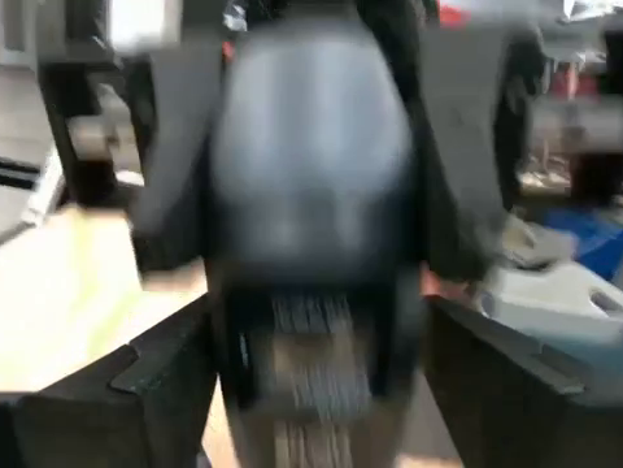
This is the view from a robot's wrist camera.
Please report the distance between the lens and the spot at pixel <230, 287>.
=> Its depth is about 3.0 in.
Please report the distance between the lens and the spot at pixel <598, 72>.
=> Its depth is about 5.3 in.
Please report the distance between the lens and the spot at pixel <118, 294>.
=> Its depth is about 16.8 in.
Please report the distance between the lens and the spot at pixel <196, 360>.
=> Its depth is about 3.1 in.
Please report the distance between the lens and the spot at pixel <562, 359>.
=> Its depth is about 2.8 in.
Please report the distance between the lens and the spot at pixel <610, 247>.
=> Its depth is about 111.7 in.
